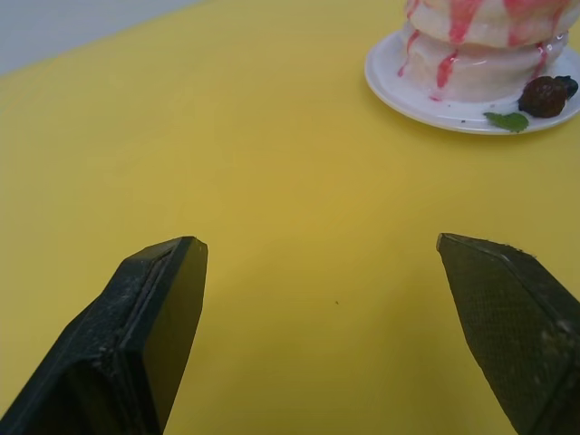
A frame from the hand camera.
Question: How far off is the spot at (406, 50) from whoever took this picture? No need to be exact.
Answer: Approximately 0.21 metres

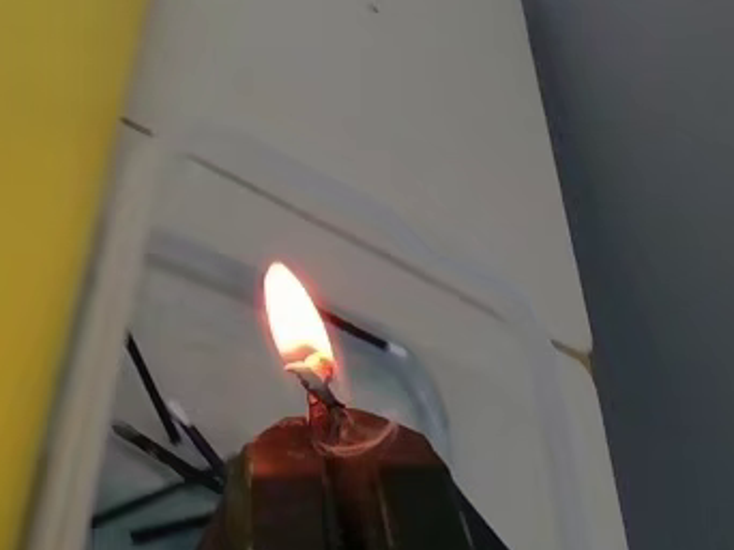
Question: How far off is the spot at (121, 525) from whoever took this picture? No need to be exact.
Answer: Approximately 0.20 metres

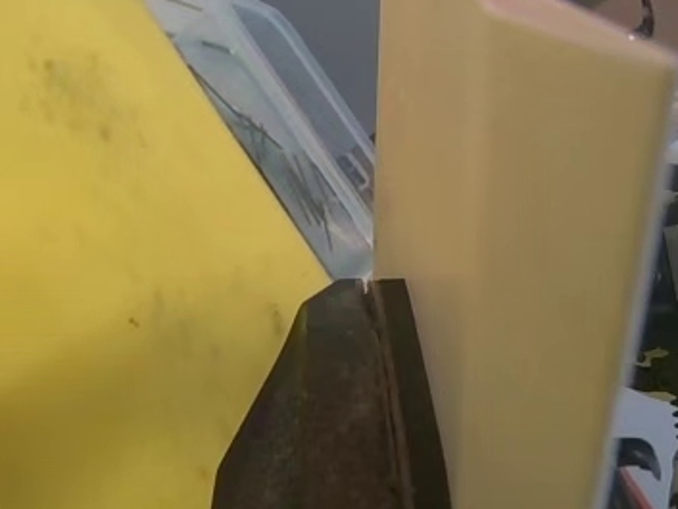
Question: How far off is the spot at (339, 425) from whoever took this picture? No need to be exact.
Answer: Approximately 0.06 metres

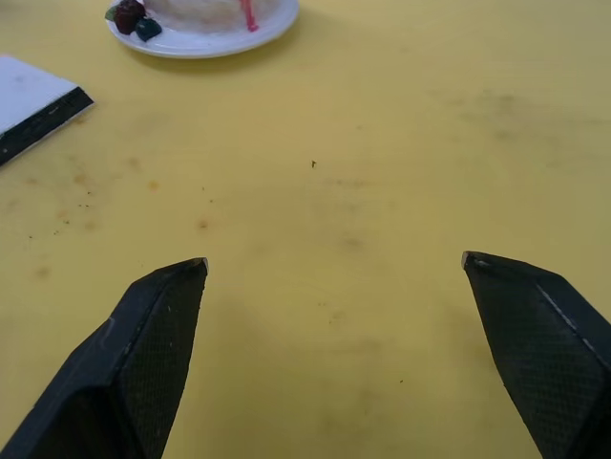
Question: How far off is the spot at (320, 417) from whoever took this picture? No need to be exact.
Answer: Approximately 0.11 metres

